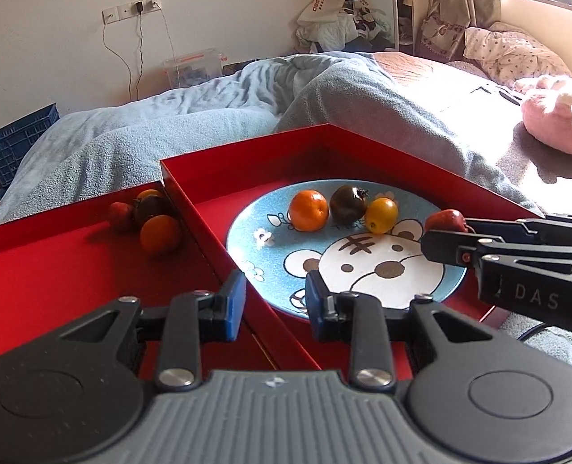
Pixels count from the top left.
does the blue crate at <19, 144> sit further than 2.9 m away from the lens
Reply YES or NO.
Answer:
NO
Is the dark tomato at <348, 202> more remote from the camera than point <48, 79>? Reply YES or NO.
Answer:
NO
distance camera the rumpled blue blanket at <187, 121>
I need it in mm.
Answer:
Approximately 521 mm.
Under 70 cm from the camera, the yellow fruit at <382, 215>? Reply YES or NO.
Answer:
YES
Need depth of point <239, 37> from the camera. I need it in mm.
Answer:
Looks like 1864 mm.
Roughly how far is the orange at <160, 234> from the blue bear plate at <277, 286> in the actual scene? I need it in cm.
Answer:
They're about 11.9 cm apart.
